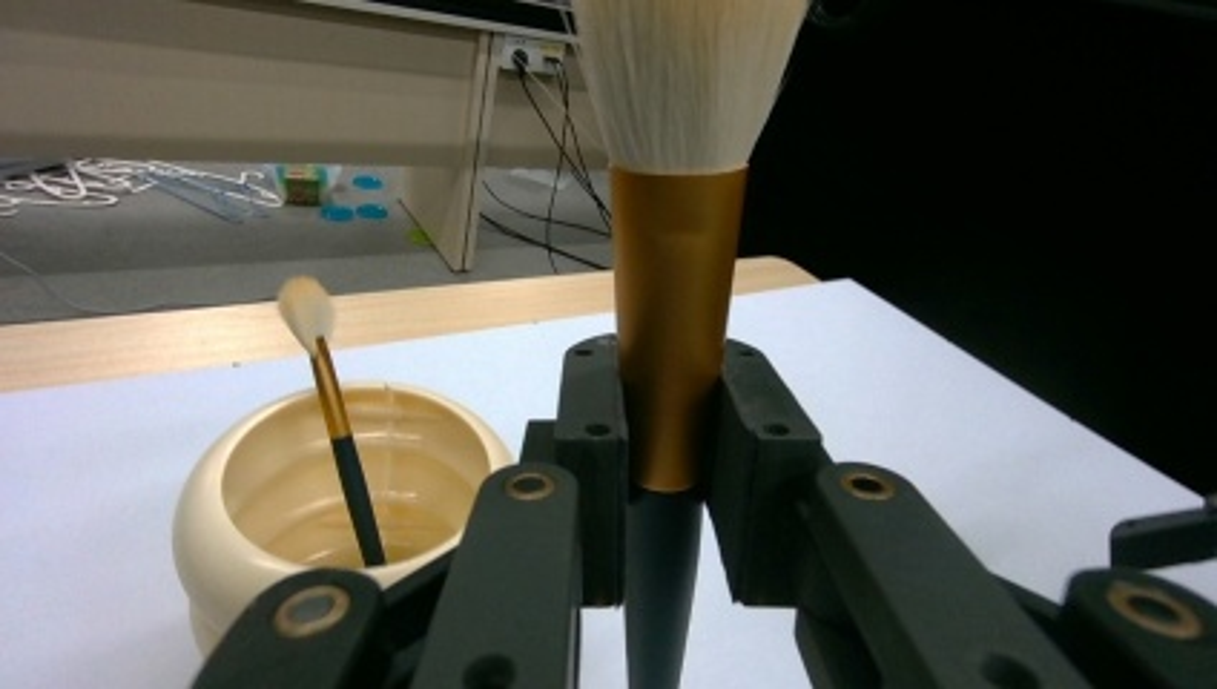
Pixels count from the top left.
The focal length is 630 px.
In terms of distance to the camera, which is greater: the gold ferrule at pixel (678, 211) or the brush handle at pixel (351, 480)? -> My answer is the brush handle.
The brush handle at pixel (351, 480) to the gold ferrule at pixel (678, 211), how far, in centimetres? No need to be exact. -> My estimate is 18 cm.
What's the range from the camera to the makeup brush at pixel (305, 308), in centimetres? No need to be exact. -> 21 cm from the camera.
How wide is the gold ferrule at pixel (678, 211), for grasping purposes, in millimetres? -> I'd put it at 15 mm.
